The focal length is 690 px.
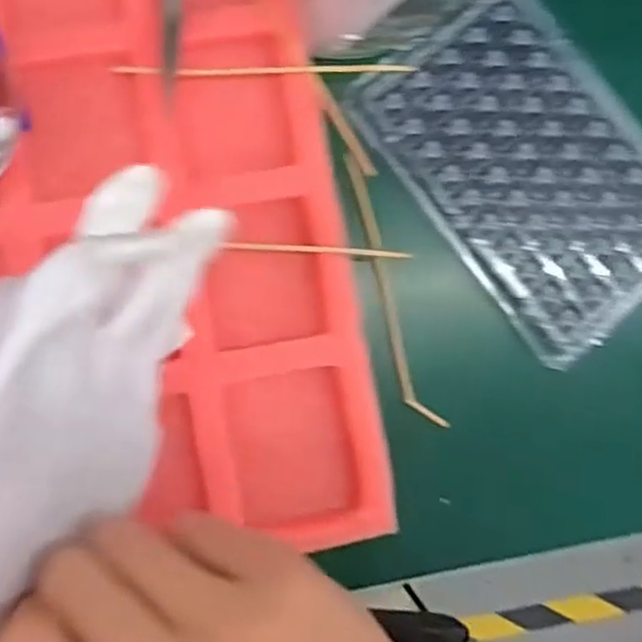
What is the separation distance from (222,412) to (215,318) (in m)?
0.04

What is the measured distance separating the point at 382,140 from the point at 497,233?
0.241 feet

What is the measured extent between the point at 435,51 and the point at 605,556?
1.16 meters

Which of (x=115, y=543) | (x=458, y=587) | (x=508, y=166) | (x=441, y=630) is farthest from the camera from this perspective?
(x=458, y=587)

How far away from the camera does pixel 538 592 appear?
1267 mm

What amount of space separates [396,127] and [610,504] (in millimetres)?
272

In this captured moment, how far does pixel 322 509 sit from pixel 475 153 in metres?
0.19

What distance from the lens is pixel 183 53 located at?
0.969 feet

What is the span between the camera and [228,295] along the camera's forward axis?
12.16 inches

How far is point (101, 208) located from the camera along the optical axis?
0.20m

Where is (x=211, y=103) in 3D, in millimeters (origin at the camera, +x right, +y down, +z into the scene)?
(-51, -101, 304)

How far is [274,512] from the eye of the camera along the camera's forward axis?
0.32 meters

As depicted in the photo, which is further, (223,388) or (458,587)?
(458,587)

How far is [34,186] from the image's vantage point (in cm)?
28.4

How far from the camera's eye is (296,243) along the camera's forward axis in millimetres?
319

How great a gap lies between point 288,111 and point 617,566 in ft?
3.96

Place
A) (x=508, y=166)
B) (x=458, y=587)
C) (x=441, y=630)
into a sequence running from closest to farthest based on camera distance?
(x=441, y=630), (x=508, y=166), (x=458, y=587)

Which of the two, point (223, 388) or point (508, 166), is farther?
point (508, 166)

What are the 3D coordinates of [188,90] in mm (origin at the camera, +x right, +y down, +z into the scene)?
(-60, -106, 298)

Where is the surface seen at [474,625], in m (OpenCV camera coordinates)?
(0.218, 0.458, 1.195)

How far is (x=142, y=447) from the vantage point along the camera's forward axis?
0.24 m

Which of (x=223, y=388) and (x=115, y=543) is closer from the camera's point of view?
(x=115, y=543)

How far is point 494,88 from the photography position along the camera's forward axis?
36.1 centimetres
